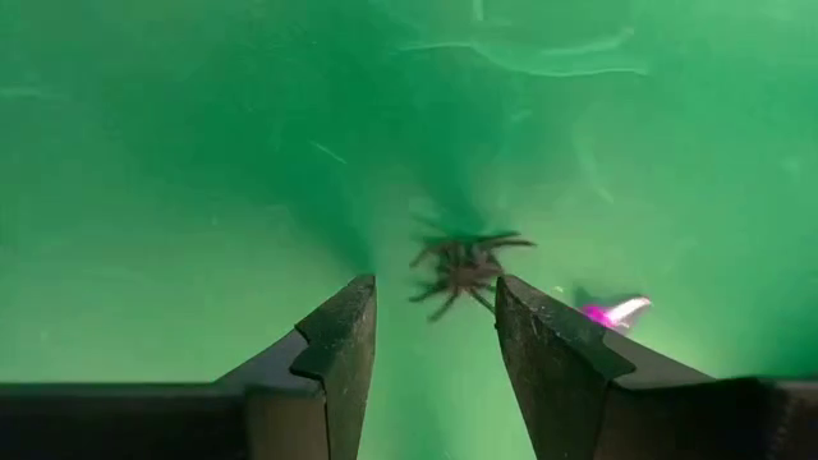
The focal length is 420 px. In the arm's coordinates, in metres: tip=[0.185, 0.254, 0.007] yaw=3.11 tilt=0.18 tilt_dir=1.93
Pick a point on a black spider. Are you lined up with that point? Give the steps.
Black spider: at (462, 266)
Spot straight below the gripper: (446, 286)
Error right in the picture ≈ 0.004 m
Error up in the picture ≈ 0.006 m
Picture right, in the arm's axes = (cos(yaw), sin(yaw)) = (cos(3.11), sin(3.11)) = (-1.000, 0.032)
Picture up, in the arm's axes = (-sin(yaw), cos(yaw)) = (-0.032, -1.000)
Move = error right × picture right + error up × picture up = 0.004 × (-1.000, 0.032) + 0.006 × (-0.032, -1.000) = (-0.004, -0.006) m
New position = tip + move = (0.185, 0.254) + (-0.004, -0.006) = (0.181, 0.248) m
Length of the move = √((-0.004)² + (-0.006)²) = 0.007 m
Lined up (within 0.02 m)? 0.007 < 0.02, so yes
